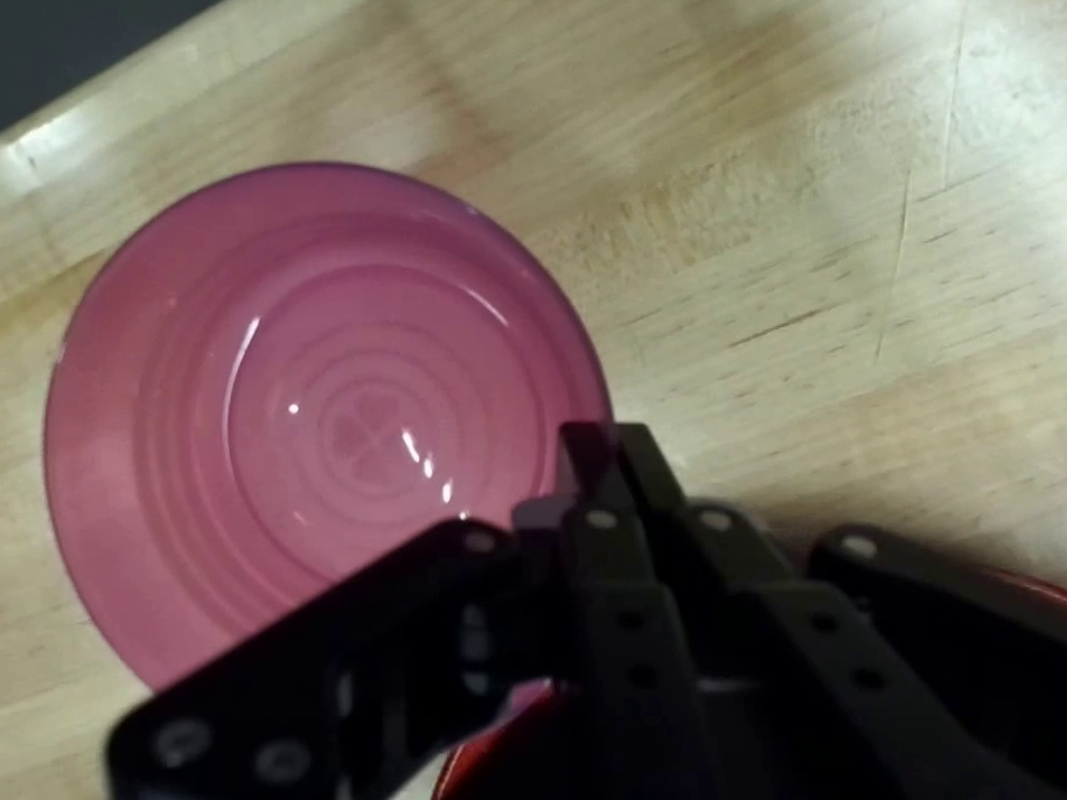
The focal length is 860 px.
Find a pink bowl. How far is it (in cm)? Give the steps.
Location: (323, 375)
Edge pixels: (49, 501), (540, 267)
Apparent size = sqrt((540 - 49)**2 + (501 - 267)**2) = 544 px
True size ~ 11.3 cm
Distance = focal length * true size / apparent size = 860 * 11.3 / 544 = 17.9 cm
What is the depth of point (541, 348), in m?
0.18
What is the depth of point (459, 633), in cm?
11.4
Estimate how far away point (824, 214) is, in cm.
22.8
